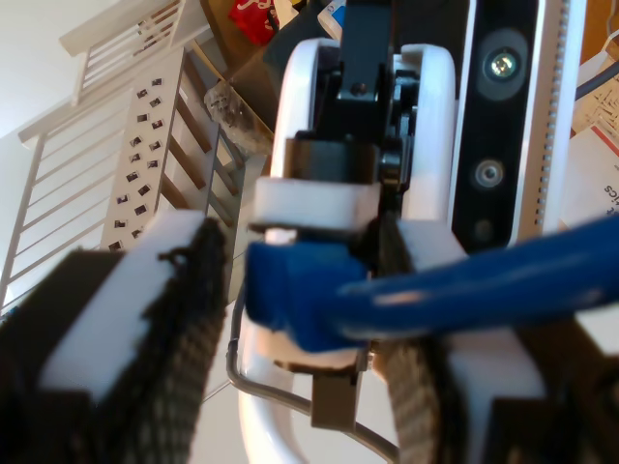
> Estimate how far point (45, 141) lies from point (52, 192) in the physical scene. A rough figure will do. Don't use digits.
forty-one centimetres
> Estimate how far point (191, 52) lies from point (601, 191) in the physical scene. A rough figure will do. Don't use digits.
three hundred forty-four centimetres
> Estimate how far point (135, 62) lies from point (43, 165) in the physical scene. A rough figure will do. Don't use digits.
one hundred seven centimetres
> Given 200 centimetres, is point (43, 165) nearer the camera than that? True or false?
false
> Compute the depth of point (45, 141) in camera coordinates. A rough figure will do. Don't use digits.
four hundred fifty-one centimetres
